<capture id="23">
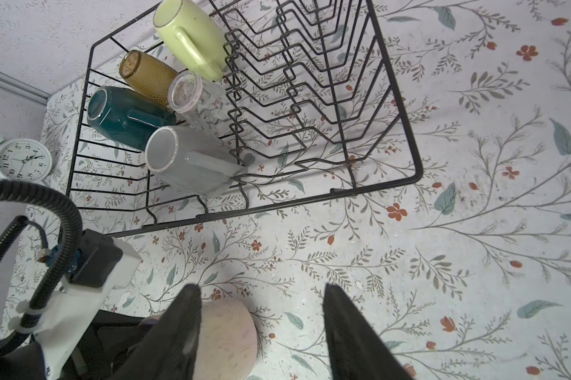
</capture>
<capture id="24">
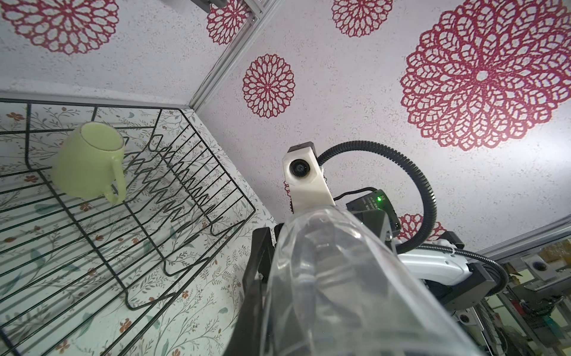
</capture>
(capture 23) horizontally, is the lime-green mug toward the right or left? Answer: Left
